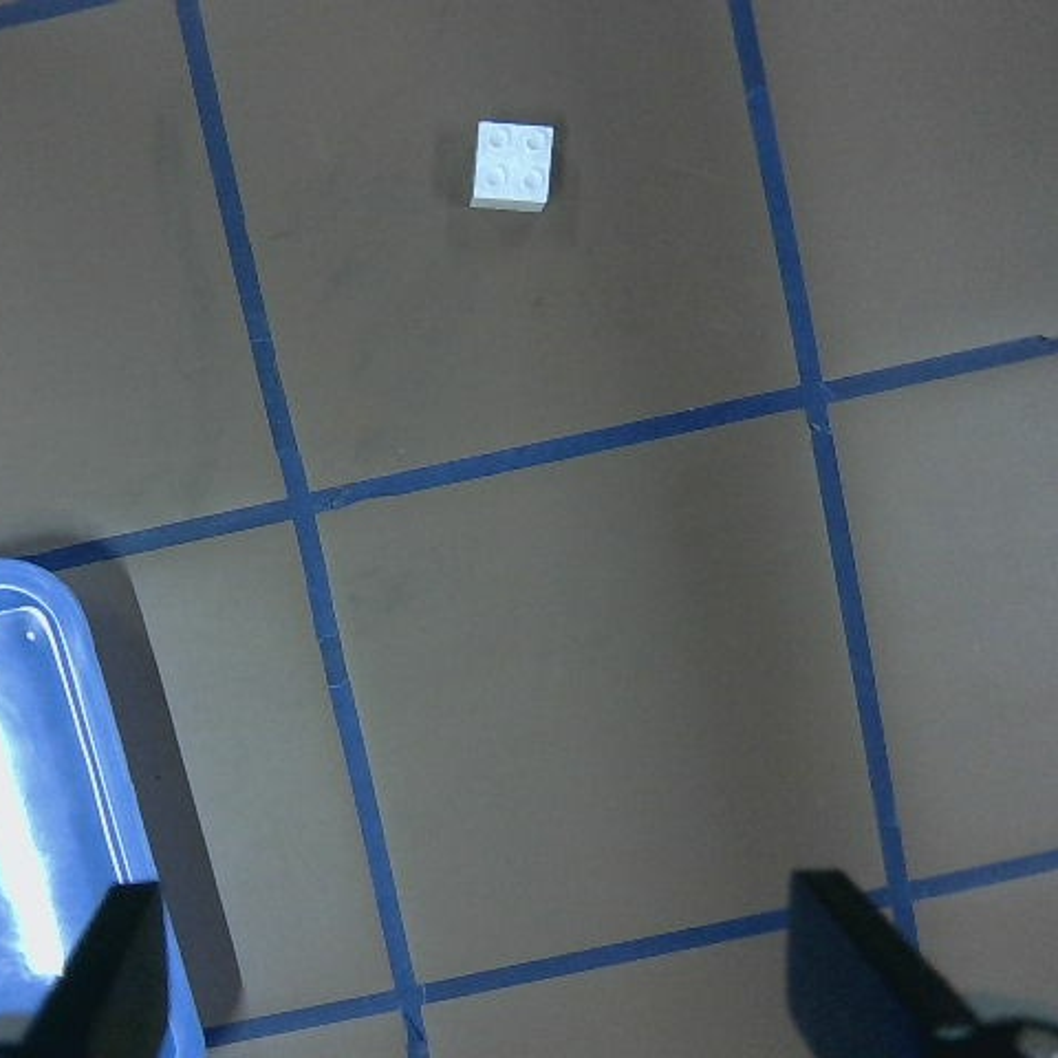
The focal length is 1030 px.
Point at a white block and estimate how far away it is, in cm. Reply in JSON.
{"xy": [514, 153], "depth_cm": 43.3}
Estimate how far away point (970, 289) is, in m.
0.458
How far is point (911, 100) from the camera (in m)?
0.450
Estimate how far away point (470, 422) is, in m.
0.463
